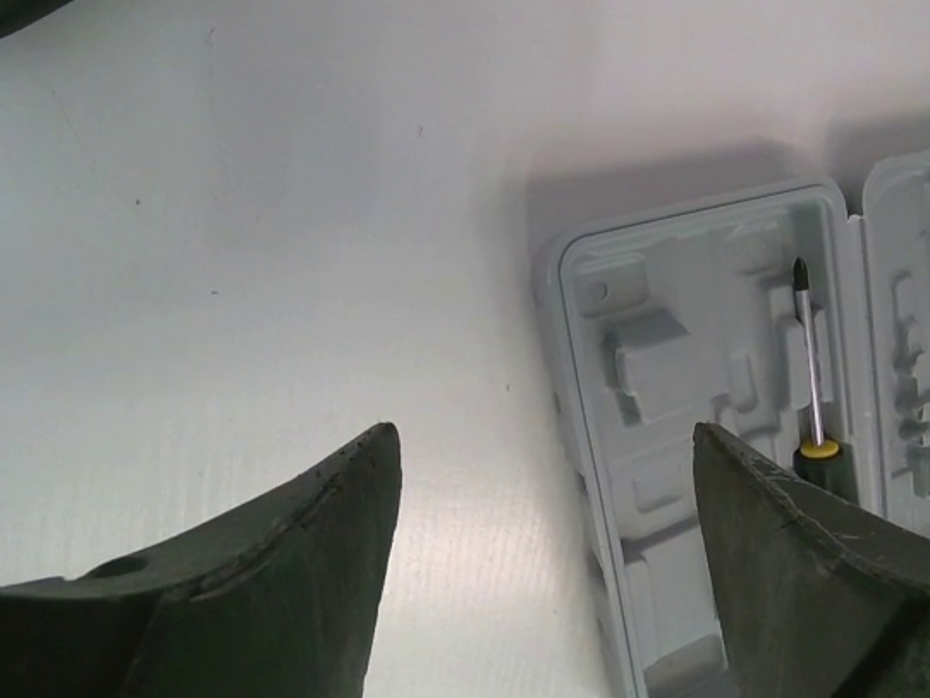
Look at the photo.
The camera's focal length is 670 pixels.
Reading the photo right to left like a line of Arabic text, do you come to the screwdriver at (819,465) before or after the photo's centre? Before
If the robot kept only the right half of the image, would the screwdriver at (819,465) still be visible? Yes
